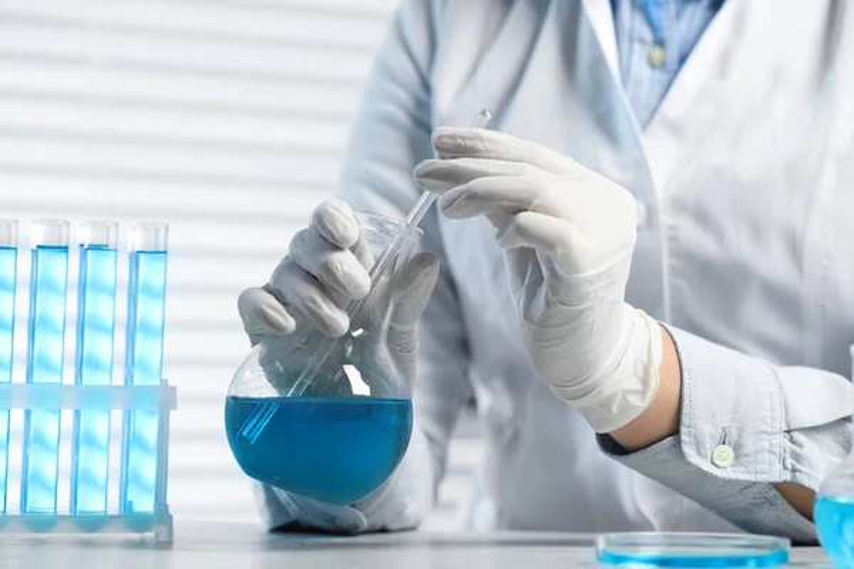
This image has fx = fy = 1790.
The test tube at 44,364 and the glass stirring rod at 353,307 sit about 159 millimeters from each other.
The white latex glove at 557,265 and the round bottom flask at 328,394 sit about 128 millimeters from each other.
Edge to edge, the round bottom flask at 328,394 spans 84 millimeters.
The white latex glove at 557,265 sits 859 millimeters from the camera.
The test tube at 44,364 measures 17 millimeters across.
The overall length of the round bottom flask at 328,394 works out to 136 millimeters.
